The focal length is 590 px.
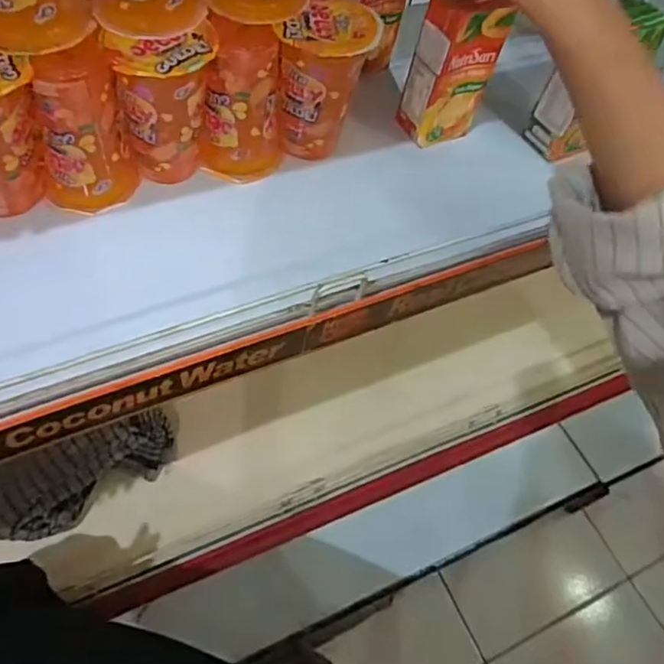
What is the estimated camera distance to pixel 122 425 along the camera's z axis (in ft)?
2.10

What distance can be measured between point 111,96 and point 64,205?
8.8cm

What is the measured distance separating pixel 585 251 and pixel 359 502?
45.4 cm

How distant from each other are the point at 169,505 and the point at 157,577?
6.9 centimetres

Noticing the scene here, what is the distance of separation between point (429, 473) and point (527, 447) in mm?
416

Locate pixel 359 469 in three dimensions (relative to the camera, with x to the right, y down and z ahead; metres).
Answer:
(0.025, 0.143, 0.696)

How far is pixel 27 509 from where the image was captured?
0.58m

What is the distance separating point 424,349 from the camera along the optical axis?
0.85 meters

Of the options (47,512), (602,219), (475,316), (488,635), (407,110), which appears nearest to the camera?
(602,219)

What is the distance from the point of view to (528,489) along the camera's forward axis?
42.33 inches

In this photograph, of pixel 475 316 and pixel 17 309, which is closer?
pixel 17 309

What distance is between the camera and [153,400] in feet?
1.17

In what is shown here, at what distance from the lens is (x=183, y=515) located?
64.0 cm

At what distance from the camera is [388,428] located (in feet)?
2.38

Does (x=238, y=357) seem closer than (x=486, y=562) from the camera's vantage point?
Yes

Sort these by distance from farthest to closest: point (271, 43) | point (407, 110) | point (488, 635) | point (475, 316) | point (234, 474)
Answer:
1. point (488, 635)
2. point (475, 316)
3. point (234, 474)
4. point (407, 110)
5. point (271, 43)

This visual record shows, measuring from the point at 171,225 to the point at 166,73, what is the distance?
0.10 meters

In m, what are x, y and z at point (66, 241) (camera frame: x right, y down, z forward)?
(-0.176, -0.060, 0.367)

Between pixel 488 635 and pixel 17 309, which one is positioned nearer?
pixel 17 309

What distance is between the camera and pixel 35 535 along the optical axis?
588 millimetres

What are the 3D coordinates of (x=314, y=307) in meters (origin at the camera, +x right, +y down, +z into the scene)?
(-0.012, -0.017, 0.357)

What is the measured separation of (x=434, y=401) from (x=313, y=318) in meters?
0.41

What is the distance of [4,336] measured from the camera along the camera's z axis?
0.35 meters
